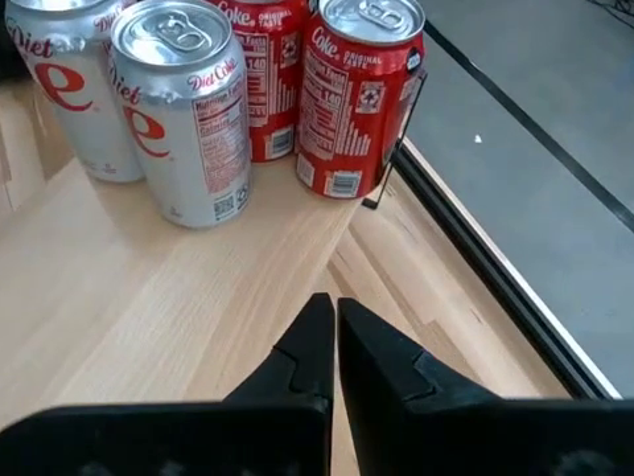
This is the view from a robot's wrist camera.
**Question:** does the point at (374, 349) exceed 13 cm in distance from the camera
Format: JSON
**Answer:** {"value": false}

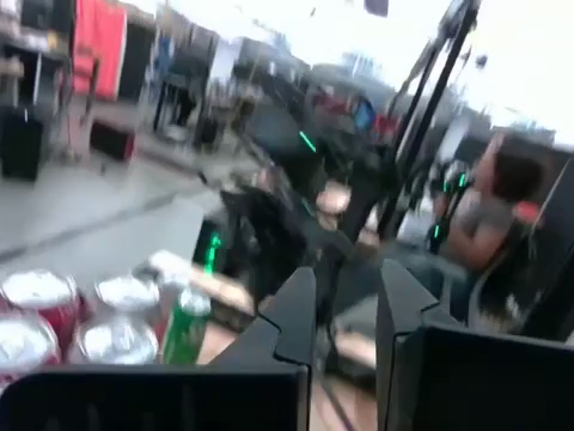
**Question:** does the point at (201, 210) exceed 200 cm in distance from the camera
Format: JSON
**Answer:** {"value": true}

